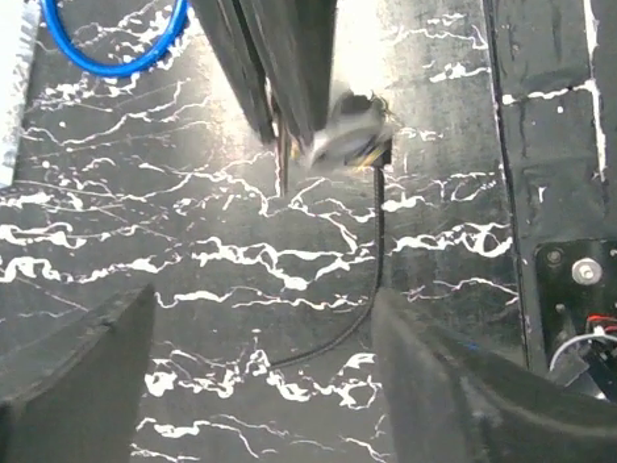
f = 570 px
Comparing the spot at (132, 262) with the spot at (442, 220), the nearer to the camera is the spot at (442, 220).
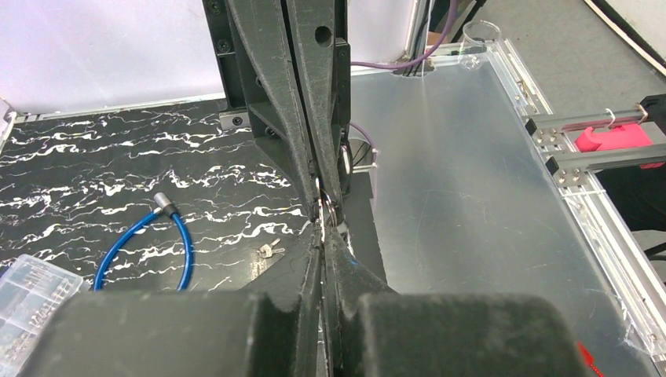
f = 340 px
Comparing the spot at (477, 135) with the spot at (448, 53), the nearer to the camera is the spot at (477, 135).
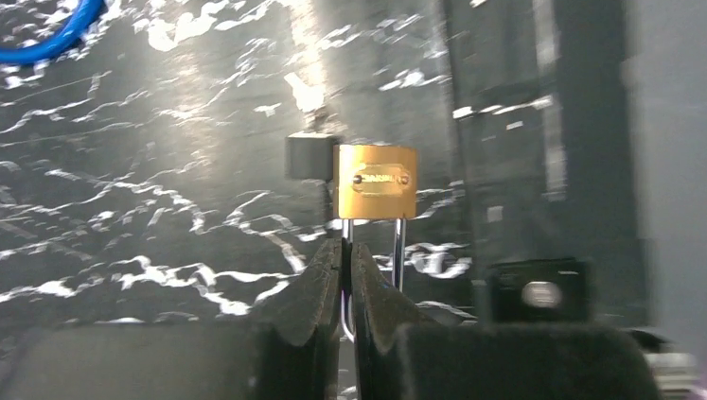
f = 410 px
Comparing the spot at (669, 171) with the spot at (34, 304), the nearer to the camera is the spot at (669, 171).
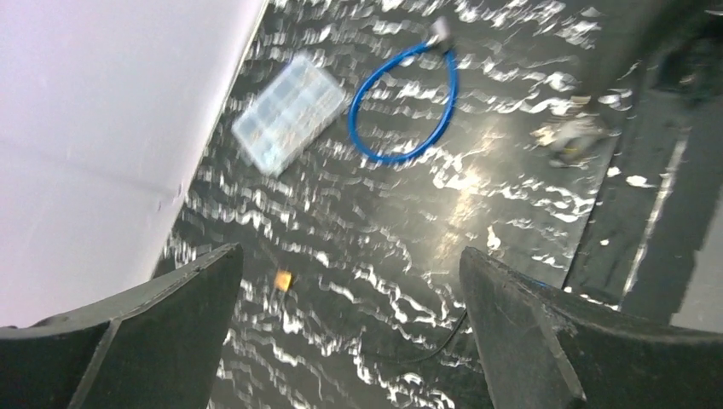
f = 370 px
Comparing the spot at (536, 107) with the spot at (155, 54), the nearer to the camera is the spot at (536, 107).
